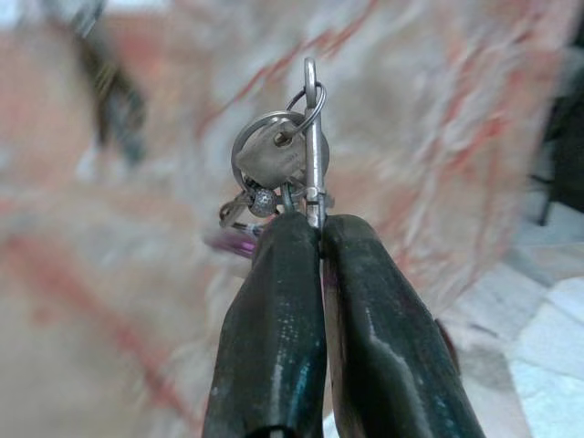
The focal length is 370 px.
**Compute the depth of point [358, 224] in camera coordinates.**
3.3in

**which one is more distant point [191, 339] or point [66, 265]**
Point [191, 339]

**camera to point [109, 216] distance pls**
8.8in

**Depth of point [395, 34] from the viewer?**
12.3in

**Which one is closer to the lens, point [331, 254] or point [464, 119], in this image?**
Point [331, 254]

